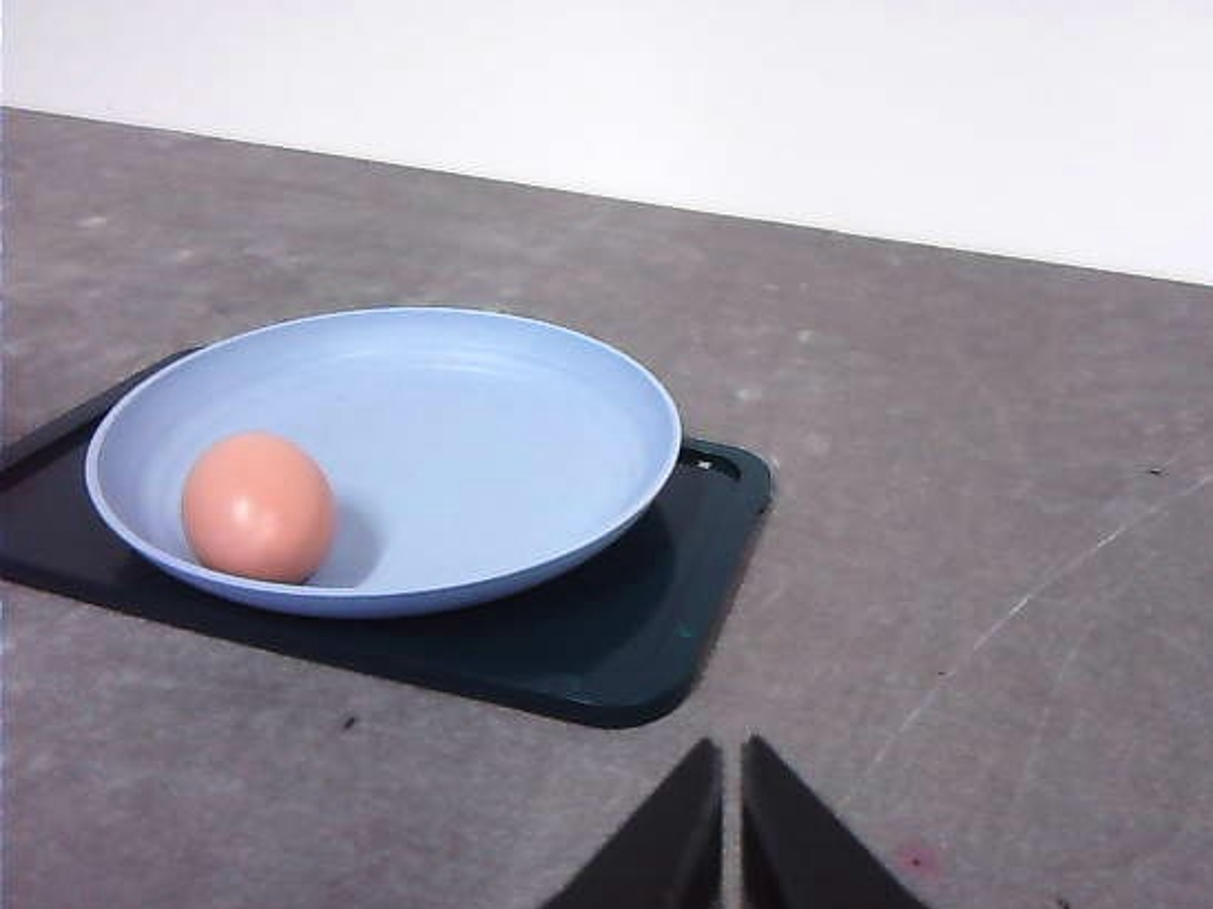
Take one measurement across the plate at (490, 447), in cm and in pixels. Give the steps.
Real size ≈ 18.8 cm
Opposite edges: (87, 462), (674, 462)
Size in the image = 674 - 87 = 587 px
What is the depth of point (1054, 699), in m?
0.31
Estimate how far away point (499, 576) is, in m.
0.29
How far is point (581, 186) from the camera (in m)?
0.72
